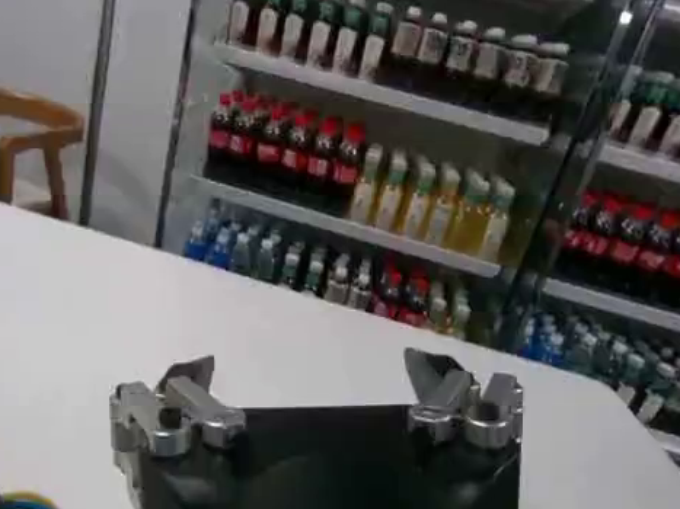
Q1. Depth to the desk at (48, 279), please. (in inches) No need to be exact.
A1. 19 in

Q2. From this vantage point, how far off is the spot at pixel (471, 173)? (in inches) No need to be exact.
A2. 54 in

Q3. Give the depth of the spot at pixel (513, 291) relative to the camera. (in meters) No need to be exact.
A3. 1.25 m

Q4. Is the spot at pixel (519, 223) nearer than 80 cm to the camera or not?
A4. No

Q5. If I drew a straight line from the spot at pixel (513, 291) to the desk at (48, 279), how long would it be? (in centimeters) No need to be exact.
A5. 107 cm

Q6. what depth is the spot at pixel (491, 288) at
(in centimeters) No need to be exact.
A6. 137 cm

